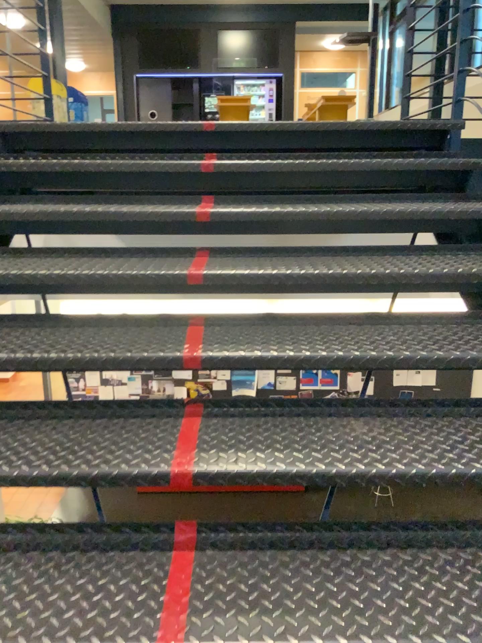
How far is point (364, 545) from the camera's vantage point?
3.89ft

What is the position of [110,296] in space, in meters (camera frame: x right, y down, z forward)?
(-0.43, -0.06, 1.77)

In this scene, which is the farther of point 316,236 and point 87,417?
point 316,236

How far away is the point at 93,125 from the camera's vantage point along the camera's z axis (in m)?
2.50

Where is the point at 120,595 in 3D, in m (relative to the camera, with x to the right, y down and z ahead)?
(-0.23, 0.55, 1.05)

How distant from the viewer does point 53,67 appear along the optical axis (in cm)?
355

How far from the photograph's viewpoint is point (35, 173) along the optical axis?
7.48ft

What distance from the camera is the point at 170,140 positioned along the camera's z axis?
2488 mm

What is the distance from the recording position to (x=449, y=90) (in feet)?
8.60

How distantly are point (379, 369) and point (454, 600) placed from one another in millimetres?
574

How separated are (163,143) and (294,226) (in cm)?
84

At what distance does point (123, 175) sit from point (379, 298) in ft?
3.99

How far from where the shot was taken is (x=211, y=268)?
1.72 m

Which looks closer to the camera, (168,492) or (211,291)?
(168,492)

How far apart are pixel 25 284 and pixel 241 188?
3.10 ft

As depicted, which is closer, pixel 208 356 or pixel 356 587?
pixel 356 587

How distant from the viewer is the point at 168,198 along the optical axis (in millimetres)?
2189

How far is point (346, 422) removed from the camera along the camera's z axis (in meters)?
1.40

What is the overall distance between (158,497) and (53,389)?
450mm

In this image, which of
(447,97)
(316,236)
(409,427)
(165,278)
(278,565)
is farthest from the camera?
(447,97)

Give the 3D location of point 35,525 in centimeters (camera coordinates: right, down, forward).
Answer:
(-47, 49, 124)

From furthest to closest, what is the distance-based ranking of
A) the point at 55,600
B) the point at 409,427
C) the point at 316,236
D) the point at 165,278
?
1. the point at 316,236
2. the point at 165,278
3. the point at 409,427
4. the point at 55,600

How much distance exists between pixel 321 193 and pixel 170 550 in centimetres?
153
